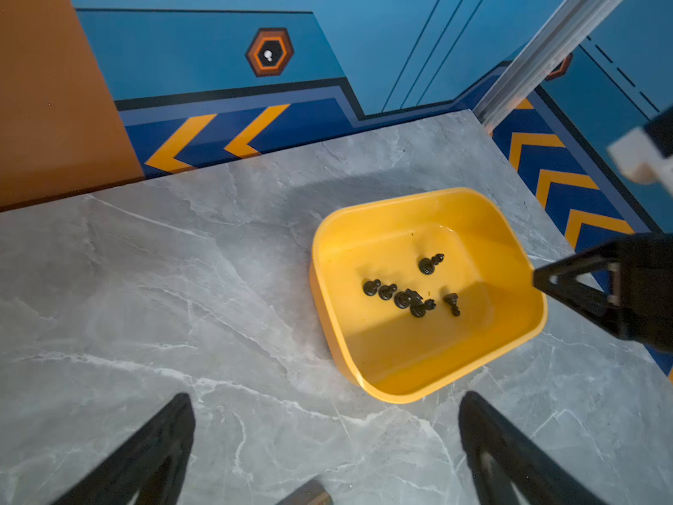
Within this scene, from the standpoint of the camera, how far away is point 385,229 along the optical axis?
0.335 metres

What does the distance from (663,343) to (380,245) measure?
22.7 centimetres

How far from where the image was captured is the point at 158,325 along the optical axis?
0.802 feet

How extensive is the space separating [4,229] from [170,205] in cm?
12.8

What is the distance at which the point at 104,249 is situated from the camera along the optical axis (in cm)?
25.2

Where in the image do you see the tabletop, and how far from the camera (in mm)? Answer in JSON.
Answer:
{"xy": [154, 285], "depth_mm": 255}

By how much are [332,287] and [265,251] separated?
0.264 feet

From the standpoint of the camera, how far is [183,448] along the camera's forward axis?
0.086m

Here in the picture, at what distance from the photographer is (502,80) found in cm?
50.3

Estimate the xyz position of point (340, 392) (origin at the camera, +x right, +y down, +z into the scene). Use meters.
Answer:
(0.003, 0.124, 0.272)

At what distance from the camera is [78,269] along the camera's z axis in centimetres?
24.0

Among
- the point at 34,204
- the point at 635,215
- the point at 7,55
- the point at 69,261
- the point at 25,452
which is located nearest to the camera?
the point at 7,55

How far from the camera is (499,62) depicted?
1.523ft

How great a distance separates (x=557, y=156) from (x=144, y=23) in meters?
0.604

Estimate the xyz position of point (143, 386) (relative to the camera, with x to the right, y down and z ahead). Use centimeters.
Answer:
(-15.6, 10.1, 22.6)

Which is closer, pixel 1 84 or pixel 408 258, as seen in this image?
pixel 1 84

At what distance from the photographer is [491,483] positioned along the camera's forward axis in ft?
0.270
